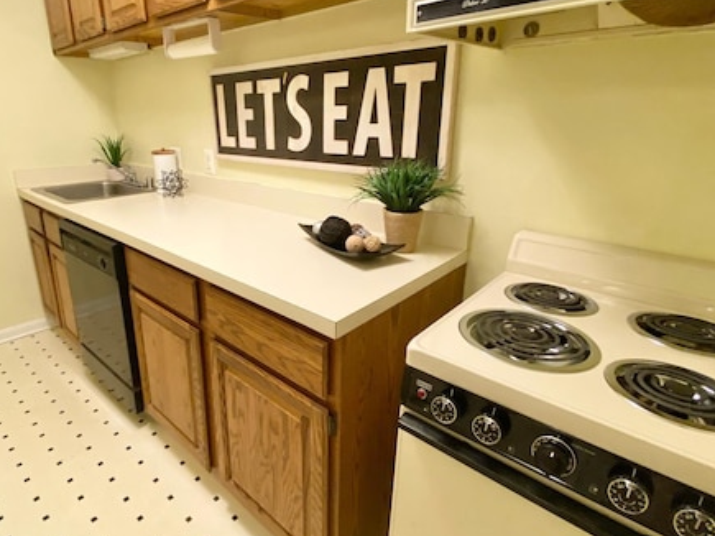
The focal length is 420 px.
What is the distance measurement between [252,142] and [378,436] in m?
1.26

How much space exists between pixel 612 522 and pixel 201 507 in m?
1.31

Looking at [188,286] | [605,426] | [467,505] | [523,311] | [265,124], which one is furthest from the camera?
[265,124]

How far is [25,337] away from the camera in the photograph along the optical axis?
7.81ft

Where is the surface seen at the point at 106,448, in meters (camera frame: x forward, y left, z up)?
(1.66, 1.06, -0.75)

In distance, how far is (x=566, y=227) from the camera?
118 centimetres

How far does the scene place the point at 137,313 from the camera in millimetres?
1501

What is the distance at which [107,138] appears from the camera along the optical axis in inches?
98.2

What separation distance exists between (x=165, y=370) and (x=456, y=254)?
1.08 meters

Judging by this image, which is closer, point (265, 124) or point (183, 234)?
point (183, 234)

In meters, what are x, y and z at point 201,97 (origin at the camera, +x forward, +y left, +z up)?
(1.92, 0.78, 0.84)

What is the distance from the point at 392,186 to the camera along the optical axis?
1.20m

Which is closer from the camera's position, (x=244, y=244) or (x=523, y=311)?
(x=523, y=311)

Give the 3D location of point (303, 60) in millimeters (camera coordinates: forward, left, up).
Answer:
(1459, 206, 753)

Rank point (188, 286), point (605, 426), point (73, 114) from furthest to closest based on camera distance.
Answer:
point (73, 114)
point (188, 286)
point (605, 426)

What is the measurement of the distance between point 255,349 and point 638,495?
31.2 inches

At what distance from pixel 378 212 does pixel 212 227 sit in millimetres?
612

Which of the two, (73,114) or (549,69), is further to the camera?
(73,114)

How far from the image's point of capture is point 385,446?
3.89ft

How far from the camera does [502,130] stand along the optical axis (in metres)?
1.21

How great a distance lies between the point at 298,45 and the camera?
4.95ft

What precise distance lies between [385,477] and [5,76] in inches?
107

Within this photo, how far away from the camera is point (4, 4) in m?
1.94
